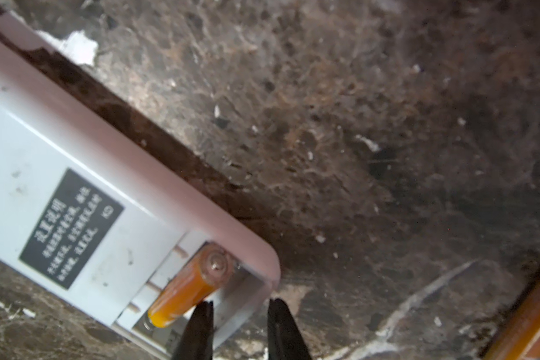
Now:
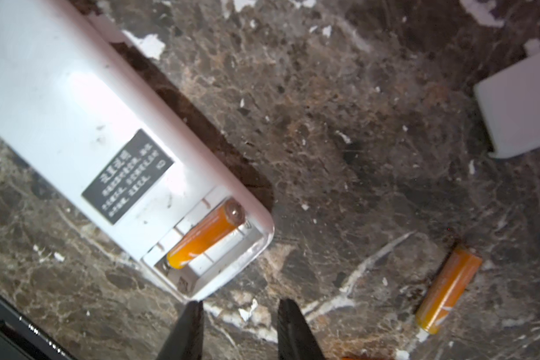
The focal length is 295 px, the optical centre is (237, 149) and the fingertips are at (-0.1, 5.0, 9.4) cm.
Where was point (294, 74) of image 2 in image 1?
[286, 62]
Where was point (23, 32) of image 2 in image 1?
out of view
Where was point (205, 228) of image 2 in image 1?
[181, 287]
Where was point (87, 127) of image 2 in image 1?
[0, 175]
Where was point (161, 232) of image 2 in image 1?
[130, 292]
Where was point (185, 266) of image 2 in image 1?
[170, 325]
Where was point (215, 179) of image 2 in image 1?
[186, 221]
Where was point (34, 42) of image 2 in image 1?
out of view
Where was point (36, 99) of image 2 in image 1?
out of view
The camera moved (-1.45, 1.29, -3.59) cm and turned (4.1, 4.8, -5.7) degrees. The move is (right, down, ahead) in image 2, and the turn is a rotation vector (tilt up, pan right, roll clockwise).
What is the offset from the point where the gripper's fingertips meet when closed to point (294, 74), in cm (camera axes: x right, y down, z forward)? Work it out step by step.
Match in image 1: (286, 62)
Lens distortion: small
Without the rotation = (286, 62) rotated by (-4.1, -4.8, 5.7) degrees = (267, 89)
Shift in x = 267 − 294 = -27 px
Pixels from centre = 267 − 237 = 30 px
Depth = (focal length × move right − pixels from centre × move ahead) / shift = (295 × (-1.45) − 30 × (-3.59)) / (-27) = (-427.75 − (-107.7)) / (-27) = -320.05 / (-27) = 11.9 cm
Right of the camera ≈ 2.3 cm
Down from the camera ≈ -2.8 cm
Offset = (right, down, depth) − fingertips = (2.3, -2.8, 11.9) − (-0.1, 5.0, 9.4) = (2.4, -7.8, 2.5) cm
Between the fingers? no
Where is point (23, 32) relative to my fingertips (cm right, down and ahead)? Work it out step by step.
Match in image 1: out of view, so can't triangulate
Depth ≈ 9.9 cm
Right of the camera ≈ -7.3 cm
Down from the camera ≈ -3.7 cm
Offset = (right, down, depth) − fingertips = (-7.3, -3.7, 9.9) − (-0.1, 5.0, 9.4) = (-7.2, -8.7, 0.5) cm
Between the fingers? no
